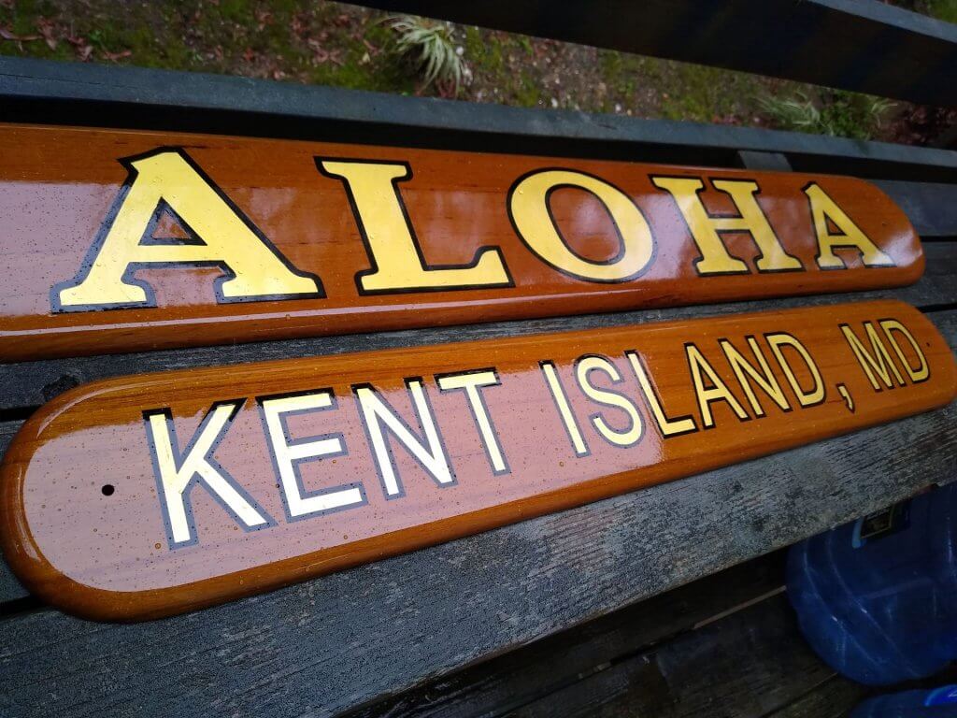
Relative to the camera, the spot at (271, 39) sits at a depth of 106.2 cm.
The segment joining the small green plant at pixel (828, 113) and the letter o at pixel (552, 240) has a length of 136.5 cm.
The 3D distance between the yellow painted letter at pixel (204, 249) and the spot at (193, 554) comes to 15.0 cm.
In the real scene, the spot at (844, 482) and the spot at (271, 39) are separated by 88.7 cm, point to point.
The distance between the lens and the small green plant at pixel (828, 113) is 162.6 cm.
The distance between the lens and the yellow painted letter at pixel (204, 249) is 40.9 cm.
